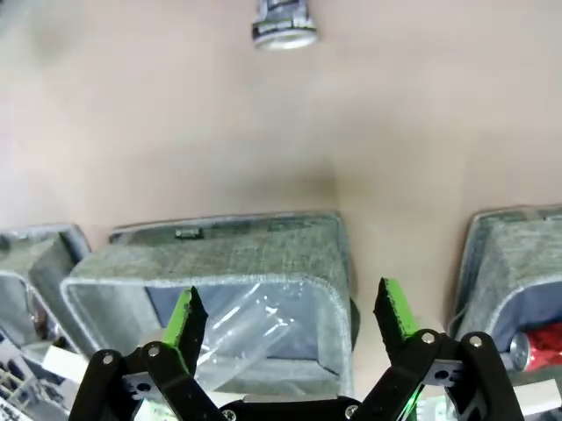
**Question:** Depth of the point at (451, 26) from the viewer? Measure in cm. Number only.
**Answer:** 20.7

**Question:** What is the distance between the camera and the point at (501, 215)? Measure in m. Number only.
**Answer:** 0.253

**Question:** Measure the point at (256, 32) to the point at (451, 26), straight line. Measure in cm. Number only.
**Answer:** 16.2

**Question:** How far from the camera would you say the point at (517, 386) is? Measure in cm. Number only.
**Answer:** 28.0

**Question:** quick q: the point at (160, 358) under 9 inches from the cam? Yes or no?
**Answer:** Yes.

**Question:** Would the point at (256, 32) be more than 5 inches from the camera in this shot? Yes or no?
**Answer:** Yes.

